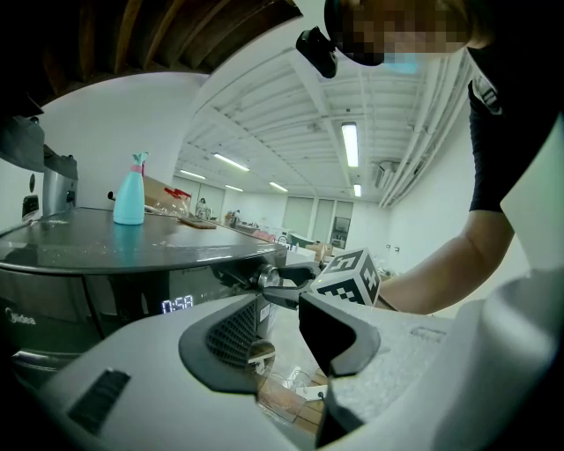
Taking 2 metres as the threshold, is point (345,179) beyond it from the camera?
Yes

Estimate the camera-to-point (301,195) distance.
5.20 metres

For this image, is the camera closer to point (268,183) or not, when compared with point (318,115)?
No

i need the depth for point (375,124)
1.49 metres

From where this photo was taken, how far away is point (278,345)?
1.07 metres

